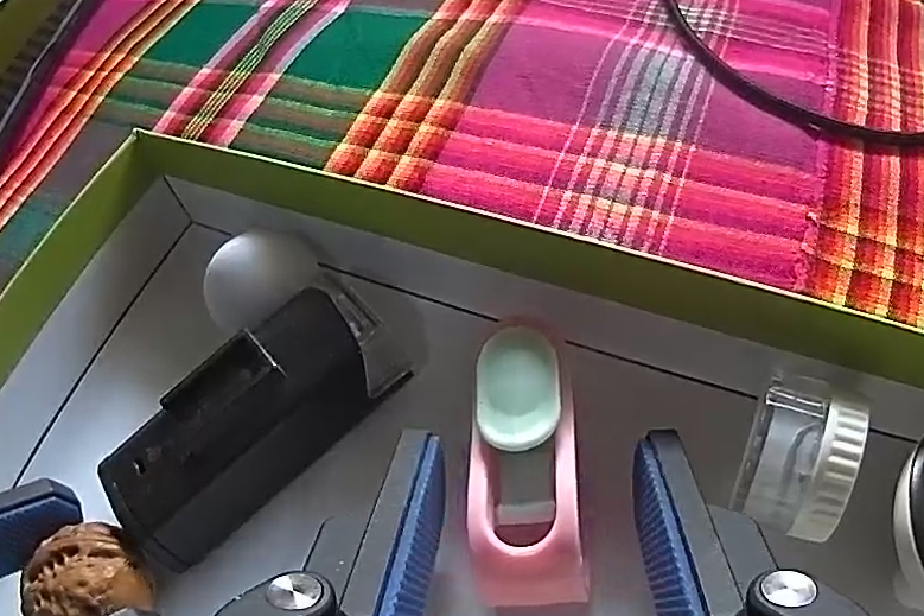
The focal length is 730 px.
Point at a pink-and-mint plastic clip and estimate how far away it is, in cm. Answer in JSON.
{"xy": [521, 497], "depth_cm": 11.2}
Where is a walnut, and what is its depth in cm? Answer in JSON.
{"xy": [85, 572], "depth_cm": 10.5}
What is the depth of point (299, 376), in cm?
12.8
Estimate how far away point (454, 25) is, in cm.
22.0
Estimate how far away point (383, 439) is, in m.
0.141
